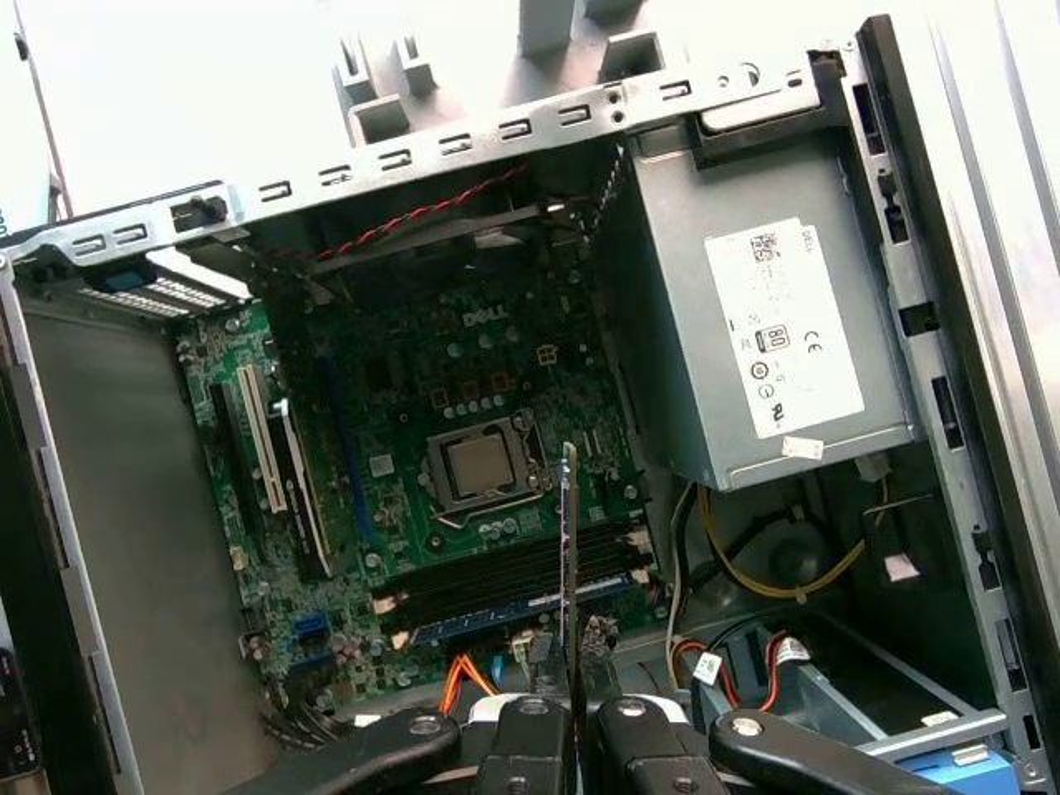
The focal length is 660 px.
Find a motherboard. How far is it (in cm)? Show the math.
Location: (388, 426)
Edges: (220, 514), (626, 426)
Apparent size = √((626 − 220)² + (514 − 426)²) = 415 px
Physical size ≈ 24.5 cm
Distance = focal length × physical size / apparent size = 660 × 24.5 / 415 = 39.0 cm
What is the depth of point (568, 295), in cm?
38.9
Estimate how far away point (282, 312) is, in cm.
33.9
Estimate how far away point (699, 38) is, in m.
0.404
